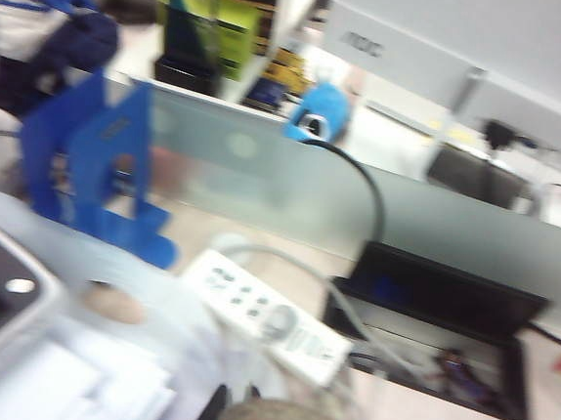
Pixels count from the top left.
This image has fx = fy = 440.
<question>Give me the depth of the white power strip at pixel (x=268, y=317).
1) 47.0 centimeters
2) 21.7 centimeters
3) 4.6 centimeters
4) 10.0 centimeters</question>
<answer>1</answer>
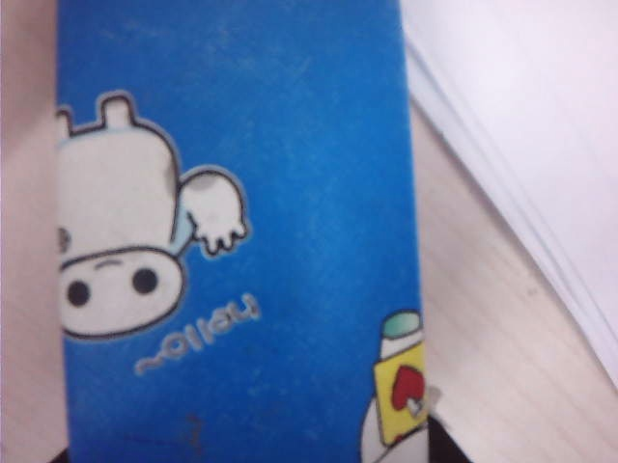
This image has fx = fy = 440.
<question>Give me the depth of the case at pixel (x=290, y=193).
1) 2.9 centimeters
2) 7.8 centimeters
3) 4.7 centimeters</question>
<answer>2</answer>
